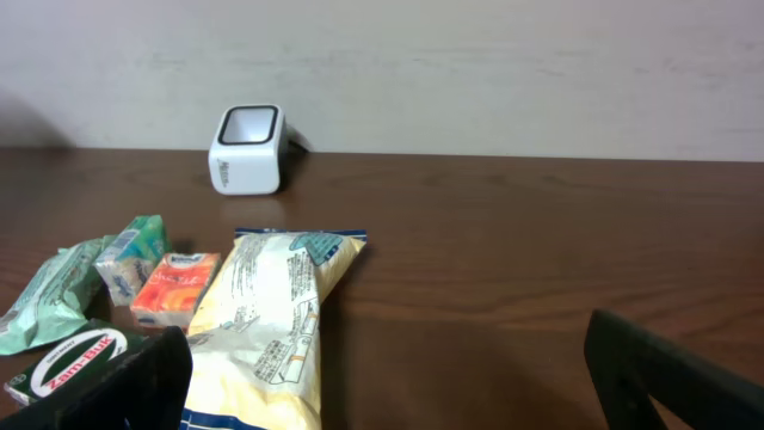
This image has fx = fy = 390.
Looking down the gripper's axis, the fingertips are behind the chip bag @ (253, 329) by 13.5cm.
For the fingertips to be even with the green packet @ (43, 318), the arm must advance 15.9cm.
Only counting the approach direction, the orange packet @ (182, 276) is forward of the fingertip plane by 20.4cm.
